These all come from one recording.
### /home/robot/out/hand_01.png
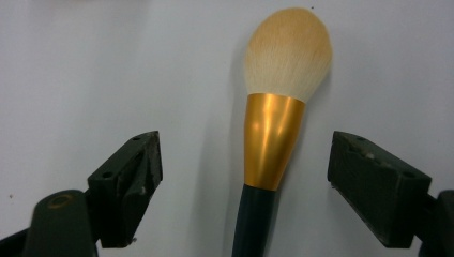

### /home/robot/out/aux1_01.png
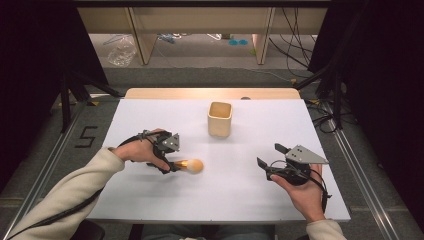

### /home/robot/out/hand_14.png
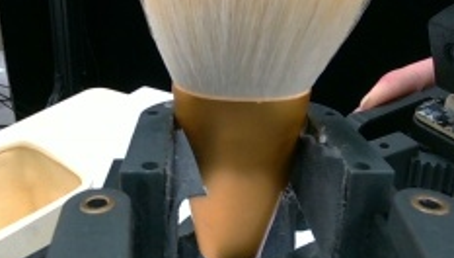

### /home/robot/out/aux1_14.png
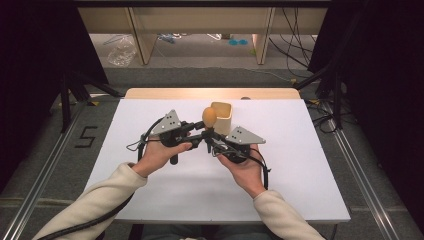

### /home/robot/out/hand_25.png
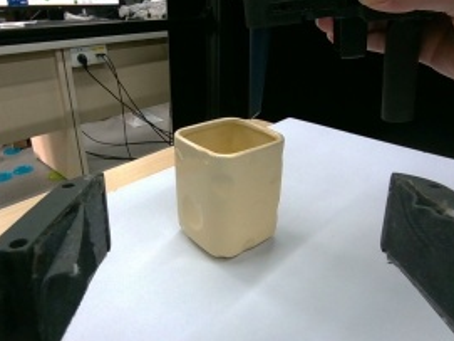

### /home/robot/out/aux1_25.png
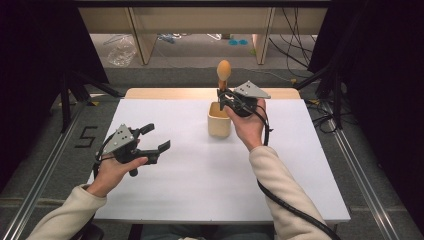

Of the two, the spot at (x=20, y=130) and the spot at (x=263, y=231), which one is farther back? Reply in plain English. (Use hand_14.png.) Between the spot at (x=20, y=130) and the spot at (x=263, y=231), the object deeper in the scene is the spot at (x=20, y=130).
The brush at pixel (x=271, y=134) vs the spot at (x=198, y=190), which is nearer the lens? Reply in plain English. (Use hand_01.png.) Of the brush at pixel (x=271, y=134) and the spot at (x=198, y=190), the lower depth value goes to the brush at pixel (x=271, y=134).
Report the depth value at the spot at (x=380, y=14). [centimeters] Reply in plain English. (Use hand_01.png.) Along the camera's viewing axis, the spot at (x=380, y=14) is 14.0 centimetres out.
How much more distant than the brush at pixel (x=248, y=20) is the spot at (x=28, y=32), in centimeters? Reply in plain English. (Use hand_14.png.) The difference in camera distance, the spot at (x=28, y=32) minus the brush at pixel (x=248, y=20), is 119.9 centimetres.
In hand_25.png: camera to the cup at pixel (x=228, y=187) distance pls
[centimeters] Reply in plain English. Looking through the camera, the cup at pixel (x=228, y=187) is about 30.6 centimetres away.
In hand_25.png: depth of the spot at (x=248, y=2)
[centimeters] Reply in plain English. The spot at (x=248, y=2) lies at roughly 25.7 centimetres from the camera.
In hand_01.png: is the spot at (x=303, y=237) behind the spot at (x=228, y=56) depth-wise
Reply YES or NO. NO
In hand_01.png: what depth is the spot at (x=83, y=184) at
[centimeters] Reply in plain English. The estimated depth of the spot at (x=83, y=184) from the camera is 15.1 centimetres.
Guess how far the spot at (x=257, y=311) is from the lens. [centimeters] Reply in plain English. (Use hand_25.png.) The estimated depth of the spot at (x=257, y=311) from the camera is 29.4 centimetres.
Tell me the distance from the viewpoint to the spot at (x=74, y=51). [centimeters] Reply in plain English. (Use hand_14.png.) Seen from the camera, the spot at (x=74, y=51) lies at a depth of 129.7 centimetres.
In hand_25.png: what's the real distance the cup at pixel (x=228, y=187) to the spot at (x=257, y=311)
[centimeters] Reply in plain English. distance from the cup at pixel (x=228, y=187) to the spot at (x=257, y=311) is roughly 10.3 centimetres
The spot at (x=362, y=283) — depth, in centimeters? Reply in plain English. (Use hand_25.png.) The camera's distance to the spot at (x=362, y=283) comes out to 32.5 centimetres.
